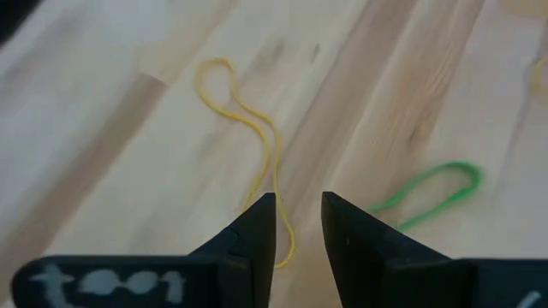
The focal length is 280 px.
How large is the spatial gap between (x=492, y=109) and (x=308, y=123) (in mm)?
117

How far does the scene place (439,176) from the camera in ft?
0.530

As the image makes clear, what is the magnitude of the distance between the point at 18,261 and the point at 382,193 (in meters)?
0.217

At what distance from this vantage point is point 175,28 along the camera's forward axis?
22.0 centimetres

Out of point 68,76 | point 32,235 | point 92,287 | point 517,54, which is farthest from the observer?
point 68,76

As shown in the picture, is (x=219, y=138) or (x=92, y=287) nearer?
(x=92, y=287)

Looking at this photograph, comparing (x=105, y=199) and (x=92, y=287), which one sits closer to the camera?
(x=92, y=287)

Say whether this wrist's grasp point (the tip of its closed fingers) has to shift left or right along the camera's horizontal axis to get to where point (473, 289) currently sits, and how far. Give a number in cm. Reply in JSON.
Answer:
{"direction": "right", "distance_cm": 1.6}

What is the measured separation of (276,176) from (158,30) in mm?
156

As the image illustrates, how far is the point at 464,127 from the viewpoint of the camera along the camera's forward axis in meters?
0.172

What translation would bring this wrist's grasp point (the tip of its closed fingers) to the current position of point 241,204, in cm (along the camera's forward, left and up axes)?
(5.5, 3.1, -0.9)

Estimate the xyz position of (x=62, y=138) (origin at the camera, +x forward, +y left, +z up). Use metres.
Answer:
(0.190, 0.148, 0.013)

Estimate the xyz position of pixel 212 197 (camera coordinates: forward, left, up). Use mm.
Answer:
(167, 38, -24)

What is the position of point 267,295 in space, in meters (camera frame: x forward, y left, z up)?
(0.080, 0.002, -0.040)

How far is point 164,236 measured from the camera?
16.1cm

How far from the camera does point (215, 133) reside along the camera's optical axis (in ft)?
0.600

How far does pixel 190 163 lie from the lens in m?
0.176

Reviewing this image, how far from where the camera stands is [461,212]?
0.153 m

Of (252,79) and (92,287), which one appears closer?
(92,287)

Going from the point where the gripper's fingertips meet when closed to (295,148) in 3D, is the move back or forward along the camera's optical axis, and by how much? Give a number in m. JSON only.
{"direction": "forward", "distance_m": 0.065}

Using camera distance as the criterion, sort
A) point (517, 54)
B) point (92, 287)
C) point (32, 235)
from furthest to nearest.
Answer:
point (517, 54) > point (32, 235) > point (92, 287)

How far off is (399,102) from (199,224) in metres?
0.148

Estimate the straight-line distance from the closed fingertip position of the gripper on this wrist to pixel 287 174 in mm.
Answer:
60

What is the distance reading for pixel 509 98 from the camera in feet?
0.579

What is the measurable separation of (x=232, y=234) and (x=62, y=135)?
0.187 meters

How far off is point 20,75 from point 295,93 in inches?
8.46

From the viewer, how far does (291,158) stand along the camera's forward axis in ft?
0.566
